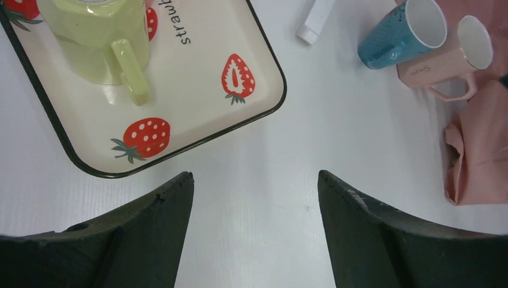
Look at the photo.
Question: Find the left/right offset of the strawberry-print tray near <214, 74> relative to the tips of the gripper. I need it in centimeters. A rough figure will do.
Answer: With respect to the gripper tips, the lateral displacement of the strawberry-print tray near <214, 74> is 5 centimeters to the left.

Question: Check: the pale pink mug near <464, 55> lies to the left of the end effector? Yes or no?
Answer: no

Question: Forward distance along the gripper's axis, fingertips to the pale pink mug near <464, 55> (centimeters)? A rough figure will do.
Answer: The pale pink mug near <464, 55> lies ahead of the gripper tips, along the gripper axis, by 24 centimeters.

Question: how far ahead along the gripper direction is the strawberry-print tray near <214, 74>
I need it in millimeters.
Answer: The approach depth from the fingertips to the strawberry-print tray near <214, 74> is about 197 millimeters.

